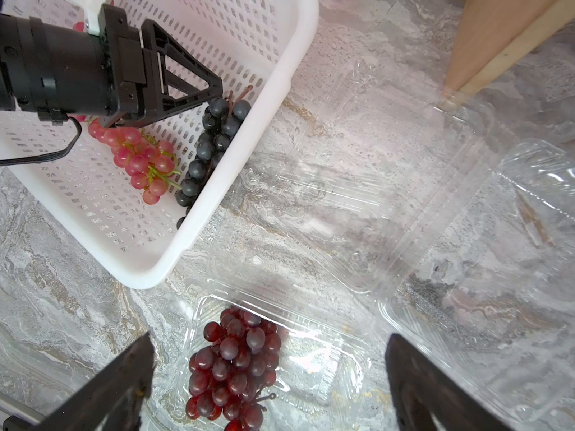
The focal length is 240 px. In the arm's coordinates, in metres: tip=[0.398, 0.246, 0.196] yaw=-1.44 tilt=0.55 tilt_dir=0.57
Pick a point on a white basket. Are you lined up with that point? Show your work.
White basket: pixel (249, 38)
Where the gripper would land: (308, 265)
Gap right in the image: about -0.059 m
Gap up in the image: about 0.228 m
Image right, in the arm's axes = (cos(yaw), sin(yaw)) = (cos(-1.44), sin(-1.44)) = (0.130, -0.991)
Image up, in the arm's axes = (-sin(yaw), cos(yaw)) = (0.991, 0.130)
Move = gap right * image right + gap up * image up = -0.059 * (0.130, -0.991) + 0.228 * (0.991, 0.130) = (0.218, 0.088) m
Target = tip + move = (0.398, 0.246) + (0.218, 0.088) = (0.616, 0.334) m
Length of the move = sqrt(0.218^2 + 0.088^2) = 0.235 m
Lined up (within 0.02 m)? 0.235 >= 0.02, so no
